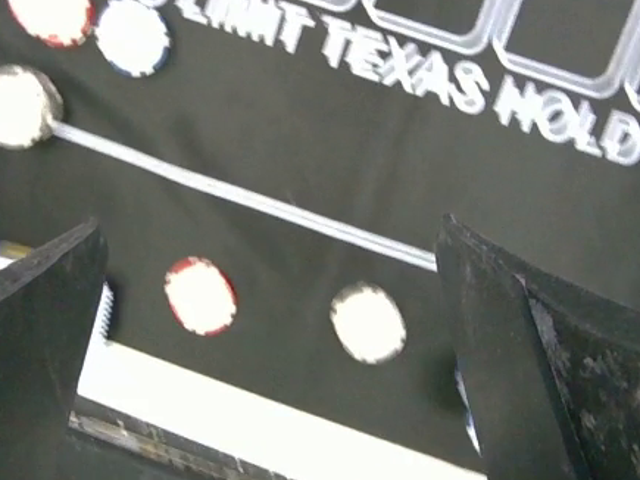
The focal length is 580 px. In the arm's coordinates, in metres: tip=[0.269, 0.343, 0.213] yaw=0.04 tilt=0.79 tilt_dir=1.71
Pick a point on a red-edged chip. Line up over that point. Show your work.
Red-edged chip: at (49, 3)
Spot straight below the gripper: (314, 166)
Offset right in the image: about -0.155 m
Offset up in the image: about 0.097 m
Image right, in the arm's axes = (cos(yaw), sin(yaw)) = (cos(0.04), sin(0.04)) = (0.999, 0.040)
Image up, in the arm's axes = (-sin(yaw), cos(yaw)) = (-0.040, 0.999)
Move = offset right * image right + offset up * image up = -0.155 * (0.999, 0.040) + 0.097 * (-0.040, 0.999) = (-0.159, 0.091) m
New position = tip + move = (0.269, 0.343) + (-0.159, 0.091) = (0.110, 0.434) m
Distance to move = sqrt((-0.159)^2 + 0.091^2) = 0.183 m
Lined up before the move (within 0.02 m)? 0.183 >= 0.02, so no
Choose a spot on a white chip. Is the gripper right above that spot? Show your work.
White chip: at (367, 315)
Spot straight below the gripper: (314, 166)
Offset right in the image: about 0.031 m
Offset up in the image: about -0.089 m
Image right, in the arm's axes = (cos(yaw), sin(yaw)) = (cos(0.04), sin(0.04)) = (0.999, 0.040)
Image up, in the arm's axes = (-sin(yaw), cos(yaw)) = (-0.040, 0.999)
Move = offset right * image right + offset up * image up = 0.031 * (0.999, 0.040) + (-0.089) * (-0.040, 0.999) = (0.035, -0.088) m
New position = tip + move = (0.269, 0.343) + (0.035, -0.088) = (0.304, 0.255) m
Distance to move = sqrt(0.035^2 + (-0.088)^2) = 0.095 m
Lined up (within 0.02 m)? 0.095 >= 0.02, so no
